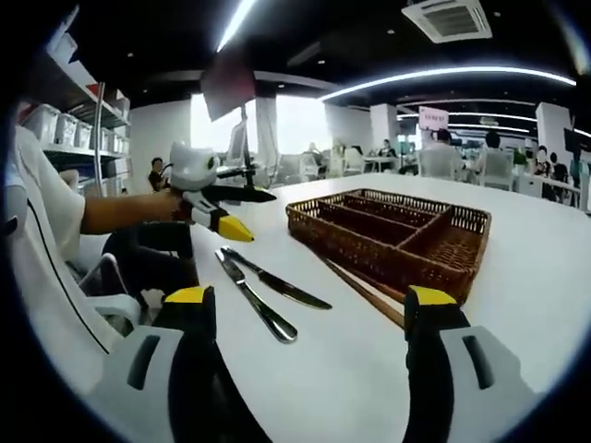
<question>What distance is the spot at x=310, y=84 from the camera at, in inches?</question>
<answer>Maybe 167.9 in.</answer>
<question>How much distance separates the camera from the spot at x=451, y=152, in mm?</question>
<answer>About 1585 mm from the camera.</answer>
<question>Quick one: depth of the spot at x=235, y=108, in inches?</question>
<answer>33.0 in.</answer>
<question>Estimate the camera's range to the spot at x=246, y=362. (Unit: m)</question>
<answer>The camera is 0.116 m from the spot at x=246, y=362.</answer>
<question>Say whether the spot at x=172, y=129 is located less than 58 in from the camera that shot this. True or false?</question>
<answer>False</answer>
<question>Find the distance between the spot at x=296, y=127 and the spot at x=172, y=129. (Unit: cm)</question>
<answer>It comes to 314.0 cm.</answer>
